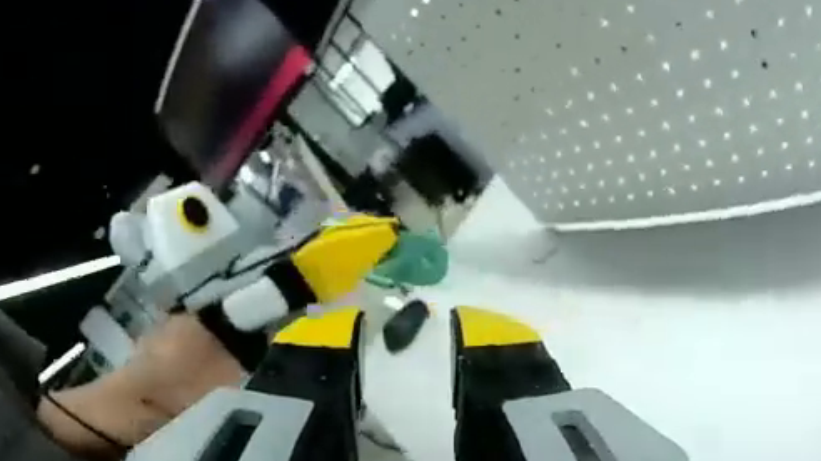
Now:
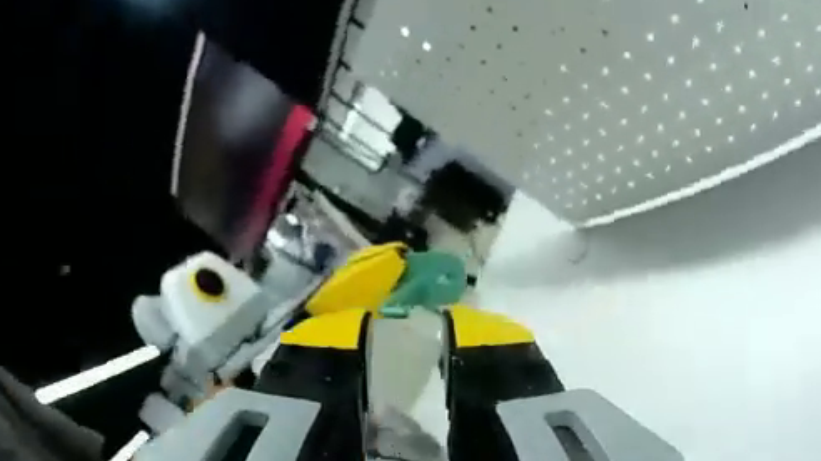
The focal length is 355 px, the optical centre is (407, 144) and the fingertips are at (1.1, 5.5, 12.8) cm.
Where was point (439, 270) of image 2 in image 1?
[425, 252]
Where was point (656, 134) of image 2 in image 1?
[647, 159]
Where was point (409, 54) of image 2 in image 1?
[424, 24]
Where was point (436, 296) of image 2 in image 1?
[418, 276]
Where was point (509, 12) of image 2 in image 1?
[534, 7]
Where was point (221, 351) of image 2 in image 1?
[191, 280]
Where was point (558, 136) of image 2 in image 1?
[551, 136]
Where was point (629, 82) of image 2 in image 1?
[635, 104]
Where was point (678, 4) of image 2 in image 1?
[701, 42]
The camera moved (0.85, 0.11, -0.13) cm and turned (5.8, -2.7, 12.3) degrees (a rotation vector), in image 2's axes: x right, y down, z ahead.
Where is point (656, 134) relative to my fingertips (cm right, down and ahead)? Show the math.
Match in image 1: (647, 159)
Lens distortion: too large to triangulate
Depth by eye ≈ 26.2 cm
Right of the camera ≈ 22.5 cm
Down from the camera ≈ -0.9 cm
From the fingertips = (right, down, depth) − fingertips = (22.5, -0.9, 26.2) − (1.1, 5.5, 12.8) = (21.4, -6.4, 13.4) cm
Between the fingers? no
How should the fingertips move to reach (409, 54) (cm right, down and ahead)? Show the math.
Match in image 1: (424, 24)
Lens distortion: too large to triangulate
Depth by eye ≈ 35.0 cm
Right of the camera ≈ 0.3 cm
Down from the camera ≈ -9.1 cm
From the fingertips = (right, down, depth) − fingertips = (0.3, -9.1, 35.0) − (1.1, 5.5, 12.8) = (-0.8, -14.6, 22.2) cm
Between the fingers? no
